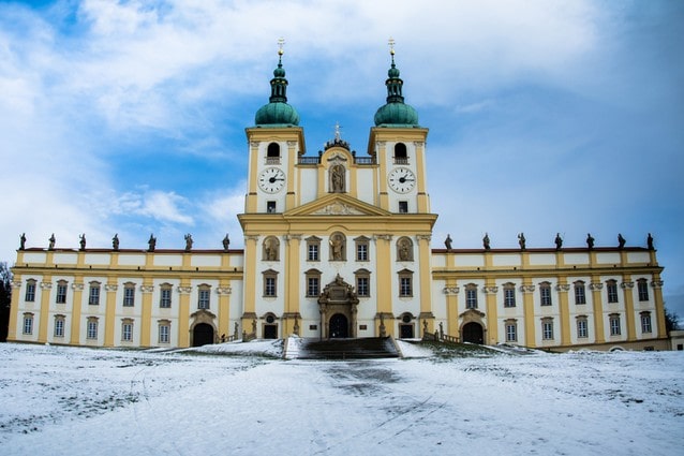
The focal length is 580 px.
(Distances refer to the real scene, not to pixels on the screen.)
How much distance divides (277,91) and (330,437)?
153ft

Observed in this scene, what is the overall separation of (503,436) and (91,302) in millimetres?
45781

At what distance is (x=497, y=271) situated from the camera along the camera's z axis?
48.7 meters

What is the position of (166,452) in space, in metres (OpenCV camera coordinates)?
(-2.55, 3.26, 8.48)

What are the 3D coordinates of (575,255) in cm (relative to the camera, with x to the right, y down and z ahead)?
(1988, 238, 4972)

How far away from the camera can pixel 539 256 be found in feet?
163

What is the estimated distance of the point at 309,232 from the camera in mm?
46656

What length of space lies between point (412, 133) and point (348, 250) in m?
11.7

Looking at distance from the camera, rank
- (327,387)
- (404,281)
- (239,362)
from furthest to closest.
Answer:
(404,281), (239,362), (327,387)

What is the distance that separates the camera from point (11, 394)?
12.8m

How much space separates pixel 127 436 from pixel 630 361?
20474 millimetres

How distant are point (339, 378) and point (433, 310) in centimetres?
3044

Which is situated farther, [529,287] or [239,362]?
[529,287]

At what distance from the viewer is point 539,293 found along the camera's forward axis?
160 ft

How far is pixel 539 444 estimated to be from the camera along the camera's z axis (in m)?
8.69

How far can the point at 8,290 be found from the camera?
68.9 metres

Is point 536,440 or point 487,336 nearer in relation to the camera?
point 536,440

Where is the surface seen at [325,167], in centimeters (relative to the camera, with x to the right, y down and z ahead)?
(-139, -501, 4869)

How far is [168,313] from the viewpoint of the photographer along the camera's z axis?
1896 inches

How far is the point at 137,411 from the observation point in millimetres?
11461

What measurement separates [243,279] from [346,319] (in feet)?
29.1

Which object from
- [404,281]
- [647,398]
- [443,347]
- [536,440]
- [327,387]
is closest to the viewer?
[536,440]
